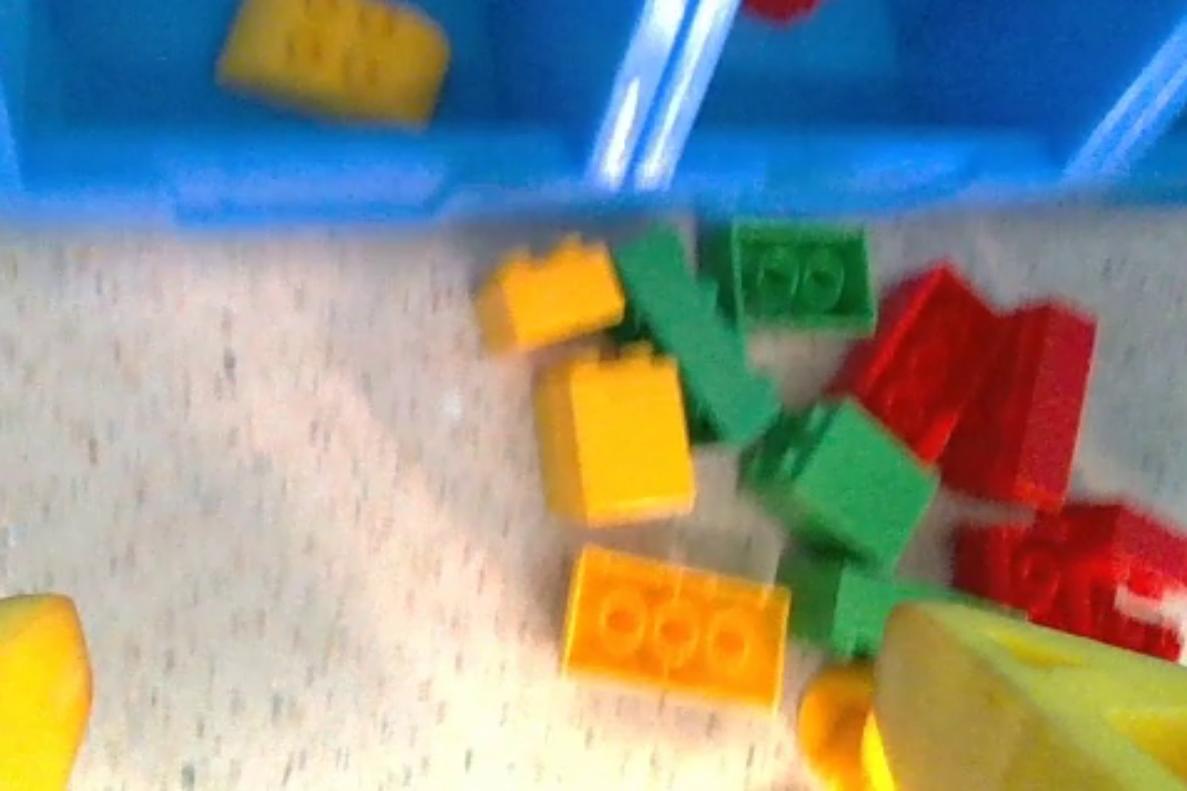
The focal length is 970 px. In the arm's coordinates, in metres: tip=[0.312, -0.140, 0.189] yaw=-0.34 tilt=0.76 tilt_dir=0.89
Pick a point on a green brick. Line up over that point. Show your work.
Green brick: pixel (832, 473)
Going straight down, the gripper lands at: (285, 571)
Error right in the image ≈ 0.148 m
Error up in the image ≈ 0.026 m
Image right, in the arm's axes = (cos(yaw), sin(yaw)) = (cos(-0.34), sin(-0.34)) = (0.943, -0.333)
Image up, in the arm's axes = (-sin(yaw), cos(yaw)) = (0.333, 0.943)
Move = error right × image right + error up × image up = 0.148 × (0.943, -0.333) + 0.026 × (0.333, 0.943) = (0.148, -0.025) m
Target = tip + move = (0.312, -0.140) + (0.148, -0.025) = (0.460, -0.165) m
Distance to move = √(0.148² + (-0.025)²) = 0.150 m
Lined up to begin with (within 0.02 m)? 0.150 ≥ 0.02, so no
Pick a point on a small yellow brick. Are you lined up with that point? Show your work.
Small yellow brick: pixel (561, 297)
Going straight down, the gripper lands at: (285, 571)
Error right in the image ≈ 0.067 m
Error up in the image ≈ 0.071 m
Image right, in the arm's axes = (cos(yaw), sin(yaw)) = (cos(-0.34), sin(-0.34)) = (0.943, -0.333)
Image up, in the arm's axes = (-sin(yaw), cos(yaw)) = (0.333, 0.943)
Move = error right × image right + error up × image up = 0.067 × (0.943, -0.333) + 0.071 × (0.333, 0.943) = (0.087, 0.045) m
Target = tip + move = (0.312, -0.140) + (0.087, 0.045) = (0.399, -0.095) m
Distance to move = √(0.087² + 0.045²) = 0.098 m
Lined up (within 0.02 m)? 0.098 ≥ 0.02, so no
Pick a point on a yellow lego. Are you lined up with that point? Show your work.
Yellow lego: pixel (319, 43)
Going straight down, the gripper lands at: (285, 571)
Error right in the image ≈ 0.001 m
Error up in the image ≈ 0.141 m
Image right, in the arm's axes = (cos(yaw), sin(yaw)) = (cos(-0.34), sin(-0.34)) = (0.943, -0.333)
Image up, in the arm's axes = (-sin(yaw), cos(yaw)) = (0.333, 0.943)
Move = error right × image right + error up × image up = 0.001 × (0.943, -0.333) + 0.141 × (0.333, 0.943) = (0.048, 0.133) m
Target = tip + move = (0.312, -0.140) + (0.048, 0.133) = (0.360, -0.007) m
Distance to move = √(0.048² + 0.133²) = 0.141 m
Lined up (within 0.02 m)? 0.141 ≥ 0.02, so no
